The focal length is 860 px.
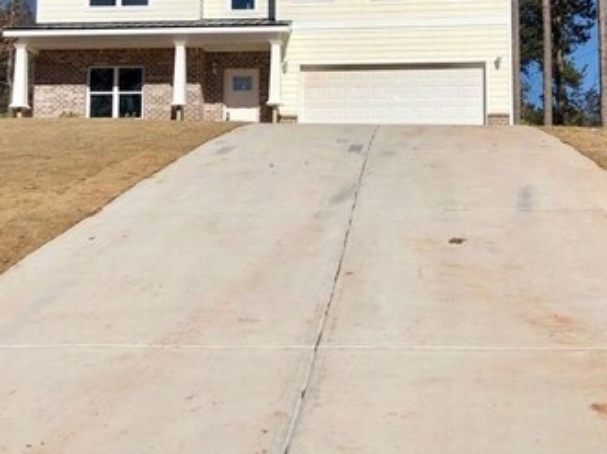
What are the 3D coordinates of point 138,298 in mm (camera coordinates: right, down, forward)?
(-1180, 508, 6212)

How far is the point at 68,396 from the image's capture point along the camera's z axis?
458 cm

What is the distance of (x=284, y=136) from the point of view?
13595 mm

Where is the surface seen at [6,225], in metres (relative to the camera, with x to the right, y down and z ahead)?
(-2.85, -0.02, 8.23)

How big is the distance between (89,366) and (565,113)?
117 feet

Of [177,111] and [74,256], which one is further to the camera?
[177,111]

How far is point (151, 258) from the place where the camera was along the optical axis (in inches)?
282

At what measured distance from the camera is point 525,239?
7.34 m

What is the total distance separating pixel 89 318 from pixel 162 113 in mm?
15600

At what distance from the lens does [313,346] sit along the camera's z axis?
515 centimetres

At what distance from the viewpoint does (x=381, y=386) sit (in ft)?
14.9

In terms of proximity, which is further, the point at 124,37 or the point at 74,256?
the point at 124,37

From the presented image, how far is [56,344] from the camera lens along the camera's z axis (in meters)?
5.38

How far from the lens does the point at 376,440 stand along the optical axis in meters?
3.97

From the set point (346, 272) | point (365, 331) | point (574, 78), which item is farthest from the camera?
point (574, 78)

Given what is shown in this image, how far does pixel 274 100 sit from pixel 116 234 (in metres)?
12.4

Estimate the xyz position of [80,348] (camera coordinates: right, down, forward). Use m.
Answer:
(-1.36, 0.73, 5.30)

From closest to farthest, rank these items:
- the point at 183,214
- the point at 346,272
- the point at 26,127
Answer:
the point at 346,272, the point at 183,214, the point at 26,127

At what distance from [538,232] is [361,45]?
522 inches

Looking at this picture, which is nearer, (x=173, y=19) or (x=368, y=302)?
(x=368, y=302)

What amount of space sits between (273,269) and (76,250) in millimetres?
1880

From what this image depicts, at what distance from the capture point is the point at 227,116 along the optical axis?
69.1 ft

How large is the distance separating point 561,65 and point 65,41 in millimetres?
23598
